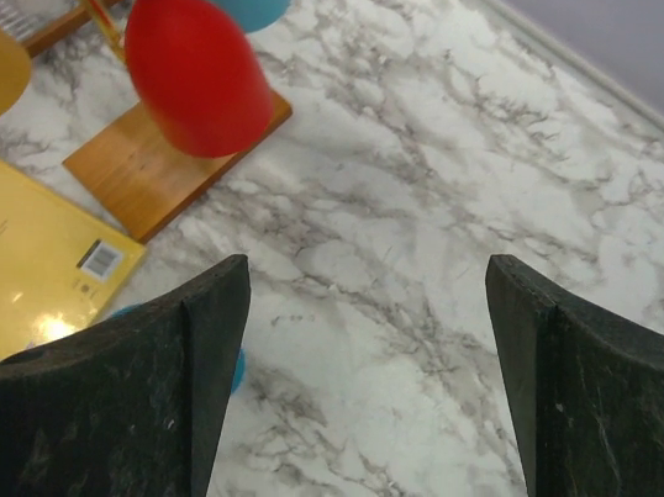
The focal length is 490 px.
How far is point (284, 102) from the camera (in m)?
0.54
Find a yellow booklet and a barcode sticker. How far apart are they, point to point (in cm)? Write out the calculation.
Yellow booklet: at (63, 262), depth ≈ 46.7 cm
Barcode sticker: at (101, 259), depth ≈ 47.2 cm
Gap across the image ≈ 3.5 cm
Depth gap = 47.2 − 46.7 = 0.5 cm
Distance = √(gap across the image² + depth gap²) = √(3.5² + 0.5²) = 3.5 cm
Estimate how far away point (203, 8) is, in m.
0.28
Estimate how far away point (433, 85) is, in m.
0.59
